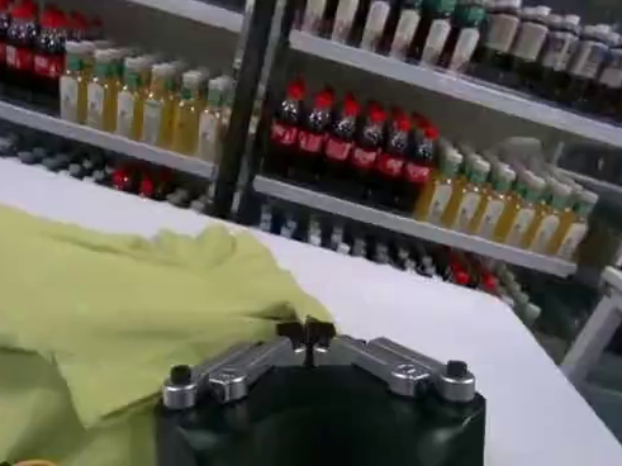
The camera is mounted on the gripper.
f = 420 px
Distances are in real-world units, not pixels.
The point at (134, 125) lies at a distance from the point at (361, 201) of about 62 centimetres.
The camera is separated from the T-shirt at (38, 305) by 30 centimetres.
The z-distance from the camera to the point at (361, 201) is 111 centimetres.
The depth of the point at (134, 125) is 107 centimetres.
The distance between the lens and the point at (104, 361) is 27 centimetres.
